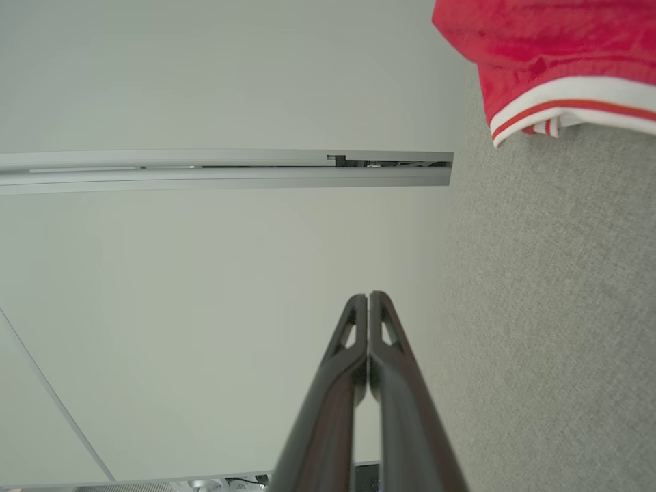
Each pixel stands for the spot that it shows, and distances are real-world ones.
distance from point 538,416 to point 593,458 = 5.0 centimeters
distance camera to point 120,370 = 59.1 centimeters
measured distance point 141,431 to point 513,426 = 67.9 centimeters
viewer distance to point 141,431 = 65.9 centimeters
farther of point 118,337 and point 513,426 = Point 118,337
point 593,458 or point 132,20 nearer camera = Point 593,458
